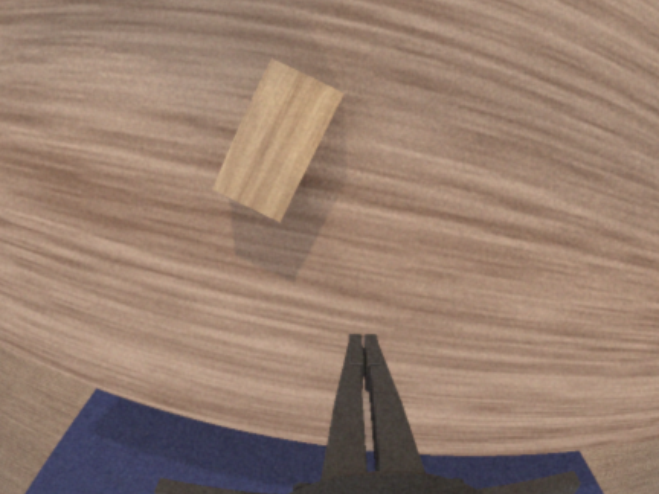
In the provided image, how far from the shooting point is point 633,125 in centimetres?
13.9

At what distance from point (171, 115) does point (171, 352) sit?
0.383 feet

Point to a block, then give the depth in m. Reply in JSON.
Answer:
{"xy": [276, 139], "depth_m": 0.130}

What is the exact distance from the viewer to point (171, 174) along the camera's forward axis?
0.154m

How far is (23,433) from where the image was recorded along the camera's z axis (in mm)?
1219

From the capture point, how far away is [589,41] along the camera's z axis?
127 mm

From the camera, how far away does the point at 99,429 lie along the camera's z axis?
51.7cm

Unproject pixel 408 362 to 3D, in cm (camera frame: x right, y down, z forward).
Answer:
(3.8, 5.6, 18.5)

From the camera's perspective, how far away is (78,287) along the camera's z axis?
177 millimetres

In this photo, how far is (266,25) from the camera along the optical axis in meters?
0.132

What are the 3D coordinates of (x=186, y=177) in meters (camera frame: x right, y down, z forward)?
(-0.059, -0.028, 0.155)

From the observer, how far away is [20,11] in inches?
4.94
